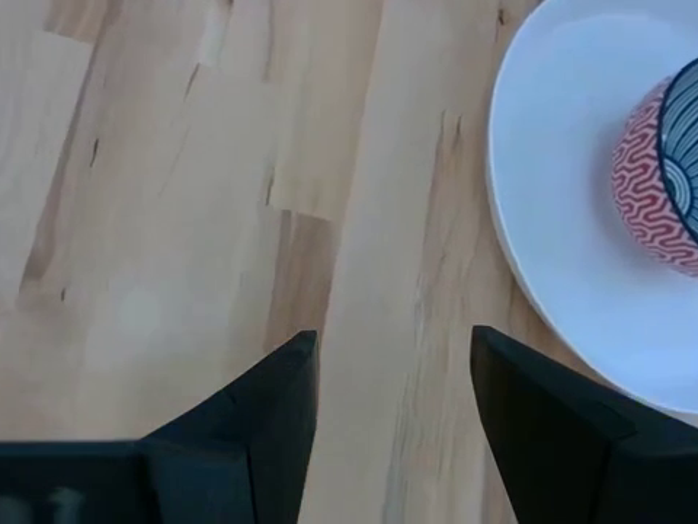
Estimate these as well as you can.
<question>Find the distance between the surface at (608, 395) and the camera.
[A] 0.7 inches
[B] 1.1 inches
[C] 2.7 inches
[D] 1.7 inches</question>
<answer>C</answer>
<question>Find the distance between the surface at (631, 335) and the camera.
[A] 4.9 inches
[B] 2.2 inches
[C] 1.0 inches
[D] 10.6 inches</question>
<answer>D</answer>
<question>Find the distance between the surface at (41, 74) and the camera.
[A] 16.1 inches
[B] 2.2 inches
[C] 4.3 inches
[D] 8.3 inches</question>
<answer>D</answer>
